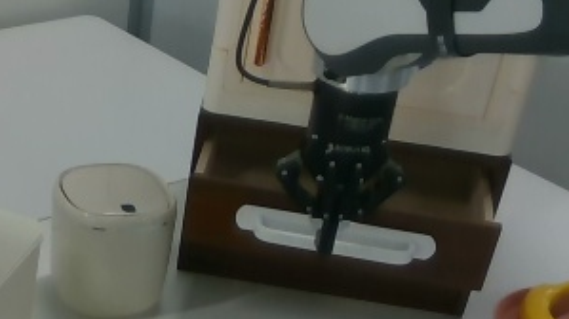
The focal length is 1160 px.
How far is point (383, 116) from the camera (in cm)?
103.1
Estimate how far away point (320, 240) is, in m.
1.123
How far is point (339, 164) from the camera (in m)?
1.078
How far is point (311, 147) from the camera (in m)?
1.068
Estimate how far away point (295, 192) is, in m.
1.092
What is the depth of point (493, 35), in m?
0.765
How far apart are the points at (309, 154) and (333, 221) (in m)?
0.080
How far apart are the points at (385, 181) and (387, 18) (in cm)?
28.1
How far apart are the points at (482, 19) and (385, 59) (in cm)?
10.3
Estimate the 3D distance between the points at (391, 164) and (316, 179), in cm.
7.1
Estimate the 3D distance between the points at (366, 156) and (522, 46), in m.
0.324
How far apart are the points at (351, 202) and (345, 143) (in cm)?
7.6
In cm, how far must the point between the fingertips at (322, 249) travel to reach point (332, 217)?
3.6
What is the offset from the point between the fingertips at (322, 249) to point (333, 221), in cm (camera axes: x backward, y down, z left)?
2.4, -2.6, -0.7
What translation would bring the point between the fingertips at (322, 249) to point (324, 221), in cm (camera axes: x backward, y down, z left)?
3.1, -2.6, 0.4
